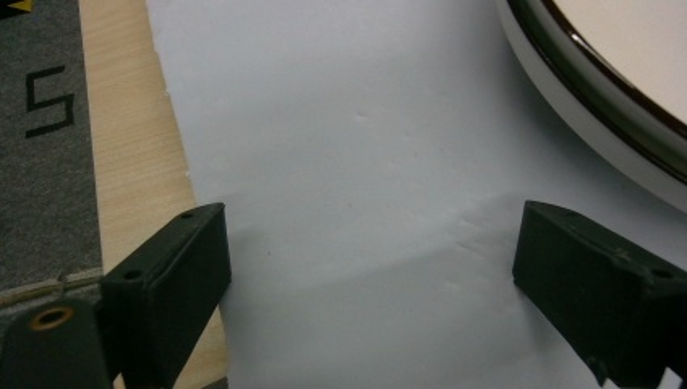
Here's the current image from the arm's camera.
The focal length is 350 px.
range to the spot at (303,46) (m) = 0.126
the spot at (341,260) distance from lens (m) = 0.102
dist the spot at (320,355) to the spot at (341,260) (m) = 0.026
